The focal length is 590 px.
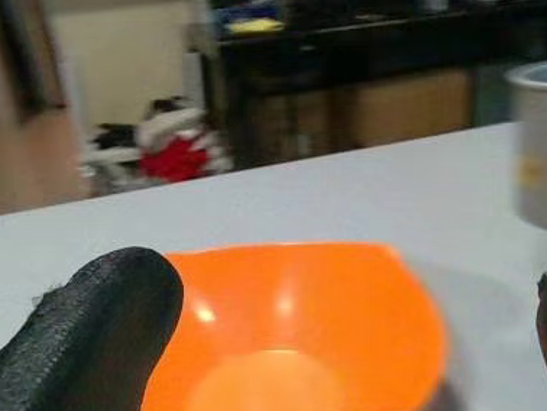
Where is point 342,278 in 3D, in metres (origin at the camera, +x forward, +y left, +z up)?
(0.359, -0.043, -0.045)

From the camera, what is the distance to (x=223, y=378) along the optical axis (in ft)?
1.113

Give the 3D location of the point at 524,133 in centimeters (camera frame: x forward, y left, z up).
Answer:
(28.4, -12.4, 3.5)

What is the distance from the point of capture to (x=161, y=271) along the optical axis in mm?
89

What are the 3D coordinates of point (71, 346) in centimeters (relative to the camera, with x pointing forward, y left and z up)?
(6.9, 2.4, -1.7)

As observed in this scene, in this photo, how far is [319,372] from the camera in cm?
33.5

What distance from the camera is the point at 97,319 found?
0.074m

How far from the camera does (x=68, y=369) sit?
6.7 cm

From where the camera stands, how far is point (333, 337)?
346mm

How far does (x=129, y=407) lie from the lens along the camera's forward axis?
77mm

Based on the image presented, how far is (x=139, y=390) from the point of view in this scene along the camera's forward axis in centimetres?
8.2

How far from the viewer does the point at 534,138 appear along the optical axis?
278 mm

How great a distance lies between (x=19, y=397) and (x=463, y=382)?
295 millimetres
